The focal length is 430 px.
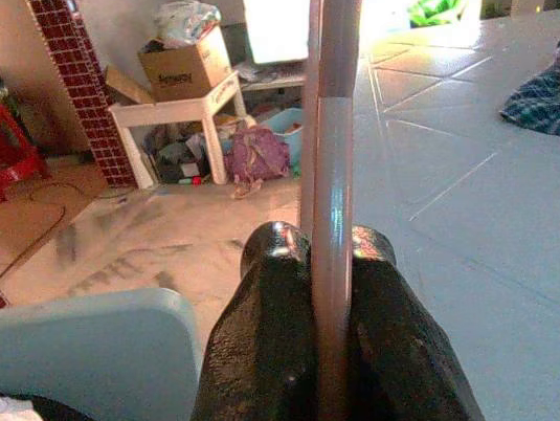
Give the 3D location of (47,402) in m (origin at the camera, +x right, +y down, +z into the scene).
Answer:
(-0.195, 0.161, 0.354)

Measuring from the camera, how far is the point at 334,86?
72 millimetres

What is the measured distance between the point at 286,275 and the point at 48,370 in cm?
35.6

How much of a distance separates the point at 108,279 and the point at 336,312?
1.561 m

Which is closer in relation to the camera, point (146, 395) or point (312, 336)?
point (312, 336)

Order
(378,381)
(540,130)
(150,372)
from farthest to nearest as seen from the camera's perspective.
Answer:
1. (150,372)
2. (540,130)
3. (378,381)

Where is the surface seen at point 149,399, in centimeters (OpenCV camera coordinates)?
(-11.2, 16.2, 36.1)

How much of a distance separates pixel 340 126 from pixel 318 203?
0.014m

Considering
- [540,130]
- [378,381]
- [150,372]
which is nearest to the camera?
[378,381]

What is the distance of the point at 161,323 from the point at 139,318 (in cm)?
1.7

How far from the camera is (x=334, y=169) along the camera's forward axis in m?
0.070

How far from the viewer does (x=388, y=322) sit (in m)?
0.060

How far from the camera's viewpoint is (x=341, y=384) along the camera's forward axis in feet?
0.211

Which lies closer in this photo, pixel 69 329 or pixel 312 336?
pixel 312 336

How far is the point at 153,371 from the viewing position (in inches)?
13.72

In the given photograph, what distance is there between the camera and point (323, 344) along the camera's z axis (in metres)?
0.065

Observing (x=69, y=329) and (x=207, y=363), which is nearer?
(x=207, y=363)

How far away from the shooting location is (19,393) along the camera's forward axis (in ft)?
1.162

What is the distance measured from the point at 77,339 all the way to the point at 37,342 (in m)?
0.033

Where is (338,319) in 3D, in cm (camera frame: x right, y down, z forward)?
(0.9, 1.7, 6.5)

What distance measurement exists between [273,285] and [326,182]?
0.061ft

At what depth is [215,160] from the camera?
1.901 m

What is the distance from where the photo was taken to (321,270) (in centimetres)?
6.7
